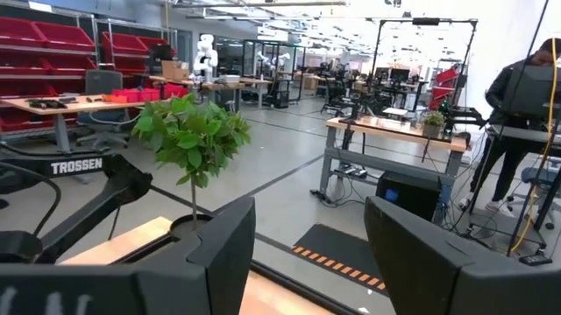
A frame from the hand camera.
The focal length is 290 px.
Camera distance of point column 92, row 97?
303.6 centimetres
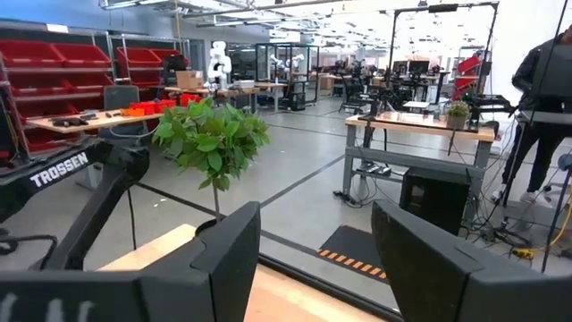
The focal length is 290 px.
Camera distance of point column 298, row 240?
220.9 centimetres
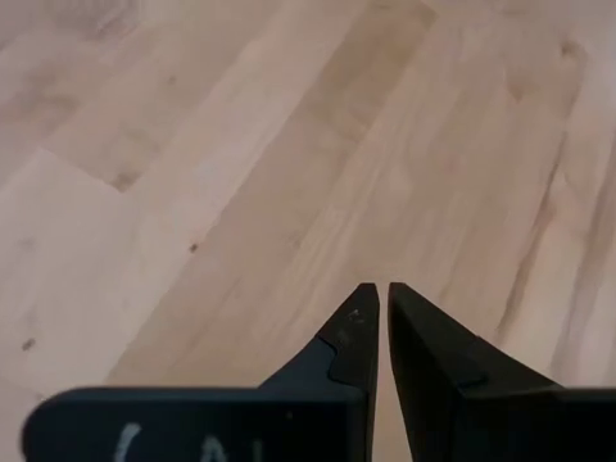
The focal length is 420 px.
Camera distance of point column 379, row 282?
25.3 centimetres
